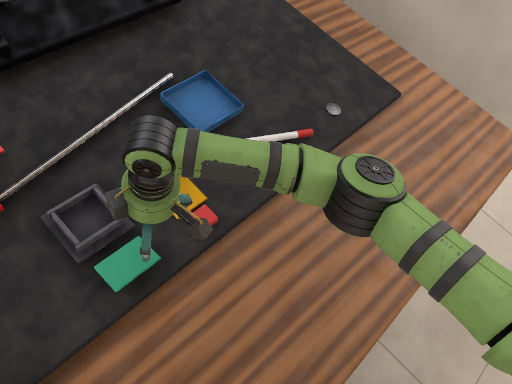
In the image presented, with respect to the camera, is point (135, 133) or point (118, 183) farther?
point (118, 183)

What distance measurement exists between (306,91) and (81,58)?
0.55 m

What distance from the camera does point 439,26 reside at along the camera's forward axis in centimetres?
233.5

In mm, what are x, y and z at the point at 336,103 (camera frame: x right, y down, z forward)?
(209, -230, 1116)

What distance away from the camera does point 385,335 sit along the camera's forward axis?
63.76 inches

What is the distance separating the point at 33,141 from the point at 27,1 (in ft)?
1.27

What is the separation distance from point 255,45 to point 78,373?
2.906ft

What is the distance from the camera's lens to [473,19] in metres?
2.20

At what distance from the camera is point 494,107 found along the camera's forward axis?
2.36 meters

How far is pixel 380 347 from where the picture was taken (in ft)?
5.22

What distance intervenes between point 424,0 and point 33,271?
2350 millimetres

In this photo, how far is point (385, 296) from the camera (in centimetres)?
87.5

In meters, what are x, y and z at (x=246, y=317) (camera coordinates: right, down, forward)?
(-0.018, 0.231, 0.792)

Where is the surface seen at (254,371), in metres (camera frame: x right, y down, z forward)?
(-0.003, 0.311, 0.746)

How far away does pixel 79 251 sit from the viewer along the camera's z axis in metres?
0.75

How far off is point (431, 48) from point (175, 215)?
84.24 inches

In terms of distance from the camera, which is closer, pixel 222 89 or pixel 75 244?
pixel 75 244

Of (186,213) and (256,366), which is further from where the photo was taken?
(256,366)

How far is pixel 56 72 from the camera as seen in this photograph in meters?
0.97

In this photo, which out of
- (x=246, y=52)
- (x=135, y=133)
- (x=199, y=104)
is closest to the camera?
(x=135, y=133)

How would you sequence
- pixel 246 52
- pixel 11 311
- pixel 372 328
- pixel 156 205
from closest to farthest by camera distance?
pixel 156 205, pixel 11 311, pixel 372 328, pixel 246 52

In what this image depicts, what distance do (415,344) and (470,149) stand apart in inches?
32.84

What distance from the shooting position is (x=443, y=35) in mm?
2346
